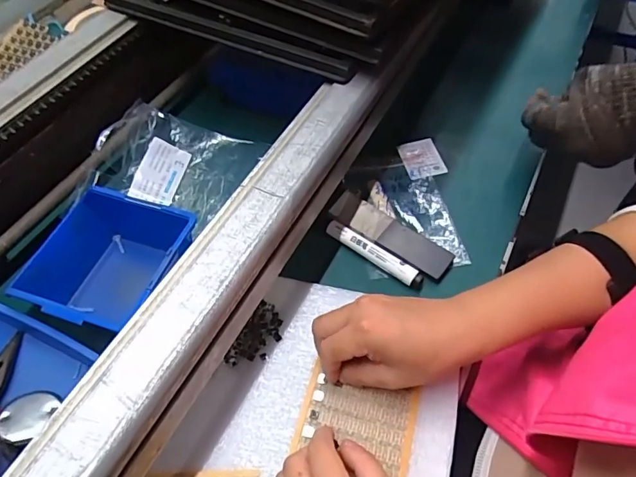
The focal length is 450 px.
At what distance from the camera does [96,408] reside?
255 mm

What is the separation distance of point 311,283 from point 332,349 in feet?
0.333

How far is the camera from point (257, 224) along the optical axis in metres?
0.325

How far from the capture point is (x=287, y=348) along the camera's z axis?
0.385 meters

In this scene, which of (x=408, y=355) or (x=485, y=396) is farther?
(x=485, y=396)

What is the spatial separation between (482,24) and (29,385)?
0.666m

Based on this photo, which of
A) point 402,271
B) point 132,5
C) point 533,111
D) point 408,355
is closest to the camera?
point 408,355

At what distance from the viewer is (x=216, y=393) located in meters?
0.363

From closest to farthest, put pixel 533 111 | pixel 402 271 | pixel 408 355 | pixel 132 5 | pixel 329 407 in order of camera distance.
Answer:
pixel 408 355 → pixel 329 407 → pixel 402 271 → pixel 132 5 → pixel 533 111

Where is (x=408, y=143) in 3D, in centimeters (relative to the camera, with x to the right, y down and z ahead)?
(10.5, -11.0, 52.8)

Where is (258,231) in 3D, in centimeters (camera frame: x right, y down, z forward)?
(-4.2, -0.5, 32.2)

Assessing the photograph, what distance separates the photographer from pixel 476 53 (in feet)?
2.043

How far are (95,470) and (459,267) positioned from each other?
1.086 ft

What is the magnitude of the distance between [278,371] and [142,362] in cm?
13.2

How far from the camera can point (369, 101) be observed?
0.410 m

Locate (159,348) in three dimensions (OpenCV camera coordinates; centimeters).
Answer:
(-9.6, 6.7, 27.5)

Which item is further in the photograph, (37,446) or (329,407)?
(329,407)

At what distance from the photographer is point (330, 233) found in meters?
0.455

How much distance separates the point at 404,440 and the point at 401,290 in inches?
5.17

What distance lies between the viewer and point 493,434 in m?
0.363

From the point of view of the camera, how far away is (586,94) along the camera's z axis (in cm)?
59.7

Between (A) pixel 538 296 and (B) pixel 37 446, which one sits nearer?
(B) pixel 37 446

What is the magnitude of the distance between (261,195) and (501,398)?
0.890 ft
